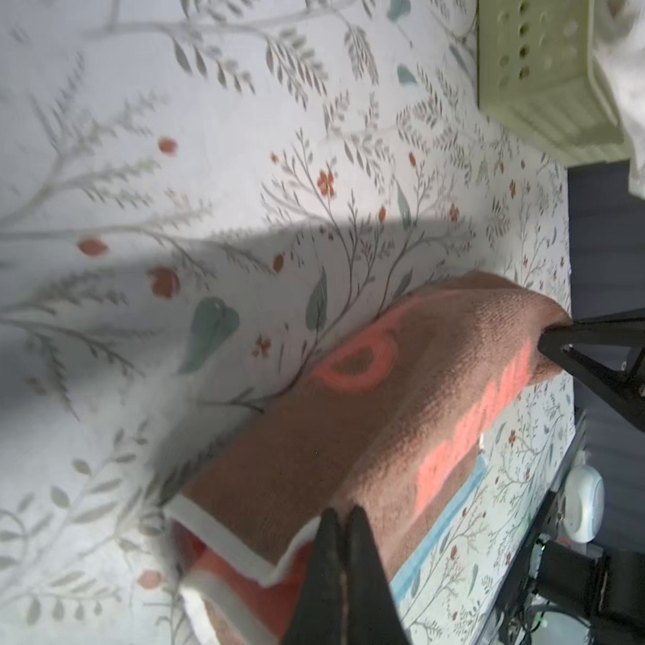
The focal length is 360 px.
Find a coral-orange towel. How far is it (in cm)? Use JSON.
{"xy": [368, 435], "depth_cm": 13.7}
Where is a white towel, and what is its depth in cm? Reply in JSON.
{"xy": [644, 30], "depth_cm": 27.5}
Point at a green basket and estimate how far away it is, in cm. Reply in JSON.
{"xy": [544, 92], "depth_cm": 27.0}
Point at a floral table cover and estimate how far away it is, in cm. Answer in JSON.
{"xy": [139, 193], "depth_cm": 12.8}
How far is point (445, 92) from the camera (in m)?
0.27
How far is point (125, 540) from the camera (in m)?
0.13
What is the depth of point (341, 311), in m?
0.20
